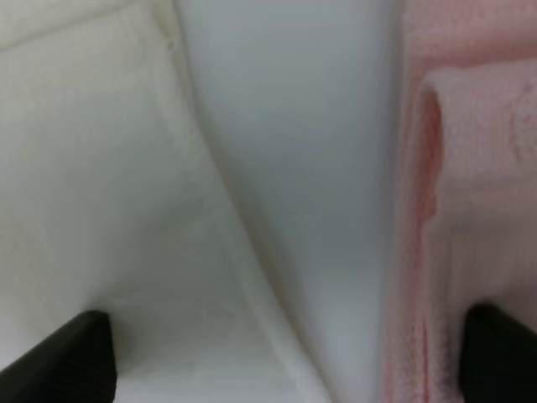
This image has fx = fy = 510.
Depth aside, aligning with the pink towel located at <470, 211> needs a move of 36 mm to the right and 35 mm up.
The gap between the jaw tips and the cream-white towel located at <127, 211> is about 47 mm.
